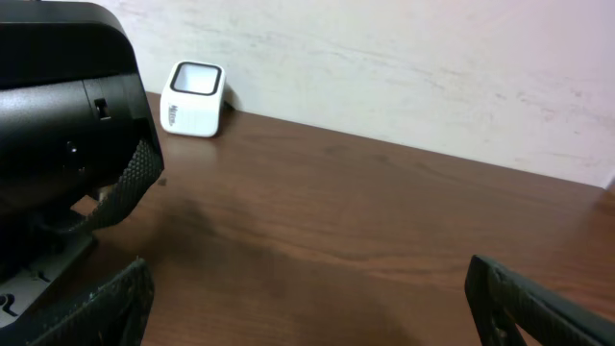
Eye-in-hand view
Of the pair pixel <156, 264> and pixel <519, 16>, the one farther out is pixel <519, 16>.
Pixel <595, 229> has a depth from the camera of 0.451 meters.
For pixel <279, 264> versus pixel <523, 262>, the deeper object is pixel <523, 262>.
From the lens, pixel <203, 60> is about 0.565 meters away.
